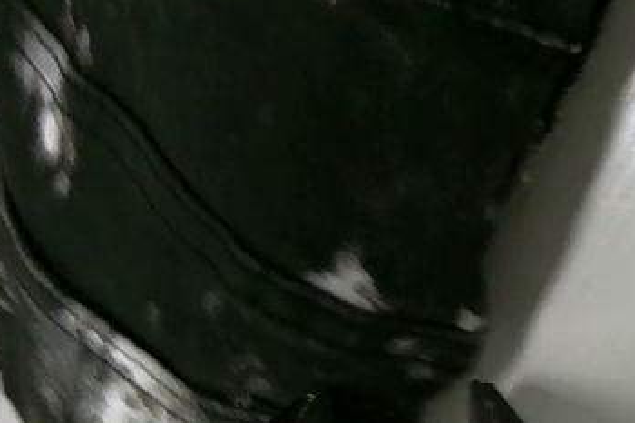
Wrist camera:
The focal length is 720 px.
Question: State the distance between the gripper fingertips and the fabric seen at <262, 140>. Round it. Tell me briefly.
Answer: Around 6 cm to the fabric seen at <262, 140>.

